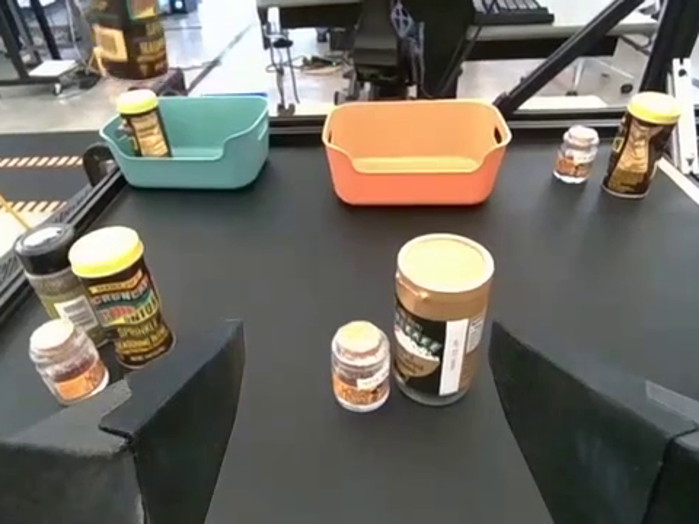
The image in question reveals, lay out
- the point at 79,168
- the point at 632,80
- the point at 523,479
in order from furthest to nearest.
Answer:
the point at 632,80 → the point at 79,168 → the point at 523,479

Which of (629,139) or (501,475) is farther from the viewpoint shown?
(629,139)

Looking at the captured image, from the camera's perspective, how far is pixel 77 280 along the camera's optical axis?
14.13 inches

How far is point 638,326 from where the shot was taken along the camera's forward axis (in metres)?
0.406

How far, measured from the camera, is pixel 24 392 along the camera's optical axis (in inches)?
14.18

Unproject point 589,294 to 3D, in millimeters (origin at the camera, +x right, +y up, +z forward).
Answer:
(216, -30, 439)

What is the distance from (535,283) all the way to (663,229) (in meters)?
0.179

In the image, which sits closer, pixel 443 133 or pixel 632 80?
pixel 443 133

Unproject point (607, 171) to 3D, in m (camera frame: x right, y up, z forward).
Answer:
(0.309, 0.109, 0.583)

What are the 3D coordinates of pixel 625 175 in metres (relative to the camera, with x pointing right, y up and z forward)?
(0.316, 0.099, 0.559)

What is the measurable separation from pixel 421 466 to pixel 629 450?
269 mm

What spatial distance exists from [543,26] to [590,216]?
23.73 inches

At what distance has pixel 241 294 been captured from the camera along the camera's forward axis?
0.450 m

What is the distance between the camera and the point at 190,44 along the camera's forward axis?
3976mm

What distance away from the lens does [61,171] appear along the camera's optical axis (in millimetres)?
2573

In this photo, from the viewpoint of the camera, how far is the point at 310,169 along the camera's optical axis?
25.78 inches

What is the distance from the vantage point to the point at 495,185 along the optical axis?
23.62 inches

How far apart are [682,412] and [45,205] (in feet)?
8.995

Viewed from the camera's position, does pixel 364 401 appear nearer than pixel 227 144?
Yes

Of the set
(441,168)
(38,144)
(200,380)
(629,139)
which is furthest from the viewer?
(38,144)

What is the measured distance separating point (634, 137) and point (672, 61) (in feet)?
0.617

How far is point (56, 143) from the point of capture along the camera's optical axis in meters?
2.888
